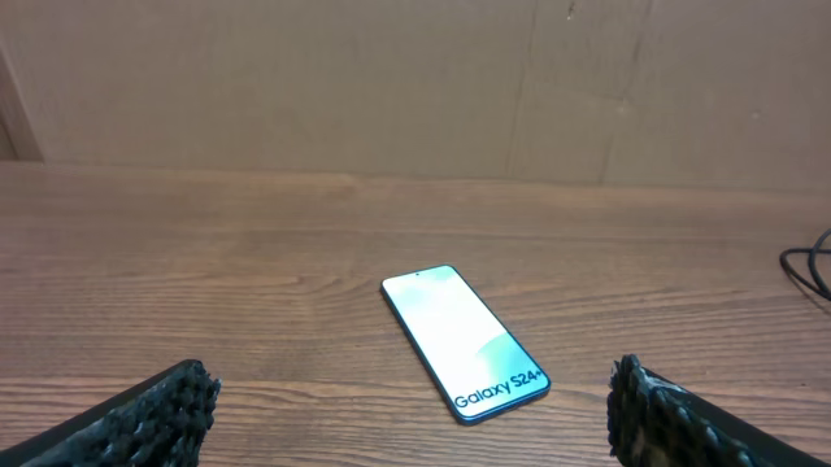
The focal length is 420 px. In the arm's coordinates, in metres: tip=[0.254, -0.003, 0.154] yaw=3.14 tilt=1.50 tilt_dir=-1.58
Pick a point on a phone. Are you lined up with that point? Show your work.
Phone: pixel (488, 376)
Spot straight below the gripper: below the picture
Offset right in the picture ≈ 0.063 m
Offset up in the picture ≈ 0.140 m
Picture right, in the arm's axes = (cos(yaw), sin(yaw)) = (cos(3.14), sin(3.14)) = (-1.000, 0.002)
Picture up, in the arm's axes = (-sin(yaw), cos(yaw)) = (-0.002, -1.000)
Move = offset right × picture right + offset up × picture up = 0.063 × (-1.000, 0.002) + 0.140 × (-0.002, -1.000) = (-0.063, -0.140) m
Goal = tip + move = (0.254, -0.003) + (-0.063, -0.140) = (0.191, -0.143) m
Length of the move = √((-0.063)² + (-0.140)²) = 0.154 m
Lined up (within 0.02 m)? 0.154 ≥ 0.02, so no
